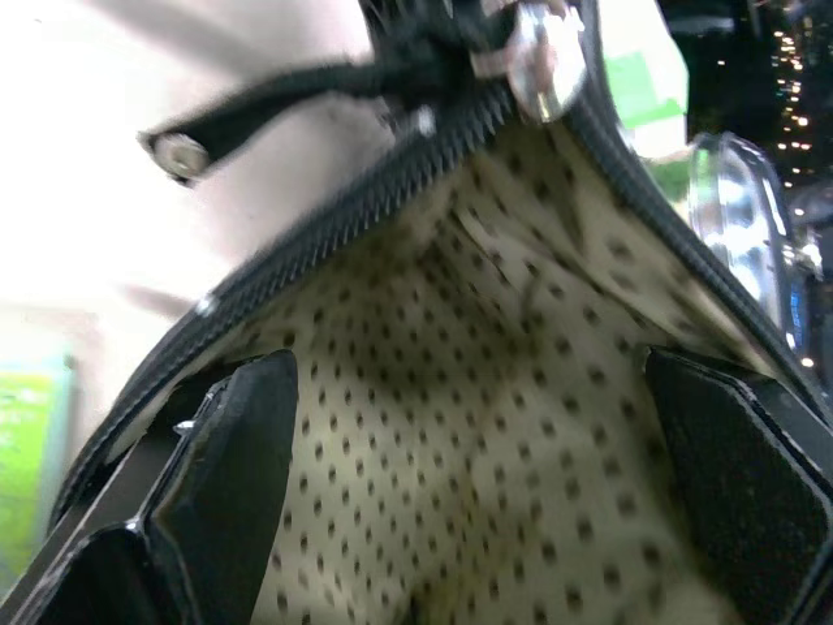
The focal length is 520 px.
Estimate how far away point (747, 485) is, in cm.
6.8
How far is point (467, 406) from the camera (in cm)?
13.5
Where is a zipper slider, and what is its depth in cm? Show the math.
Position in the image: (542, 64)
Edges: (471, 61), (585, 61)
Apparent span = 585 − 471 = 114 px
True span ≈ 1.3 cm
Depth = focal length × true span / apparent span = 520 × 1.3 / 114 = 5.9 cm
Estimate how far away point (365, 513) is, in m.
0.143
